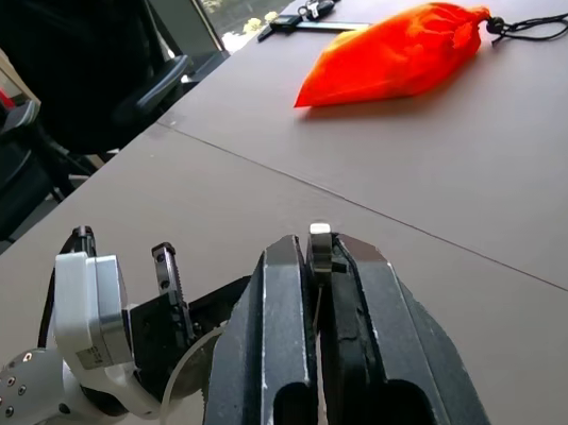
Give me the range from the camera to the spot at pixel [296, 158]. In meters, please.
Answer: 0.45 meters.
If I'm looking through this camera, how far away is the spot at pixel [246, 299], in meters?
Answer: 0.07 meters.
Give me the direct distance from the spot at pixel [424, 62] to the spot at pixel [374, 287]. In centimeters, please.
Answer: 37 centimeters.
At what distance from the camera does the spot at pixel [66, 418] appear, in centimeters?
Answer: 21 centimeters.
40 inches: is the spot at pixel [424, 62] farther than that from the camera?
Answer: Nope.
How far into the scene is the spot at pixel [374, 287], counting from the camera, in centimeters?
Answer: 7 centimeters.
